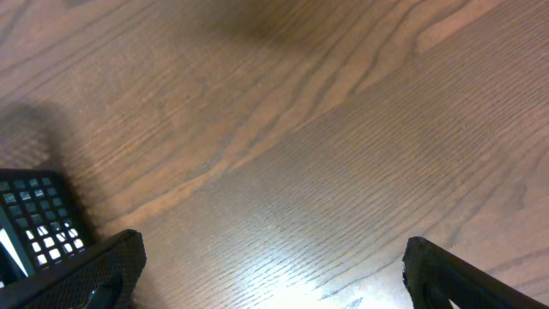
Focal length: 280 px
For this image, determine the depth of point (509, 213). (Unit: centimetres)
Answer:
26.8cm.
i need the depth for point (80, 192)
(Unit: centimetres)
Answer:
Depth: 31.1cm.
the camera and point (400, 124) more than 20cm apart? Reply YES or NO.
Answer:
YES
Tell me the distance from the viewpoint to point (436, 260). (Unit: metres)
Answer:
The depth is 0.078m.
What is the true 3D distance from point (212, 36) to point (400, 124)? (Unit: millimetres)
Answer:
roughly 213mm
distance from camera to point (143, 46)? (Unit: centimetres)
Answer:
It's roughly 30.0cm from the lens.
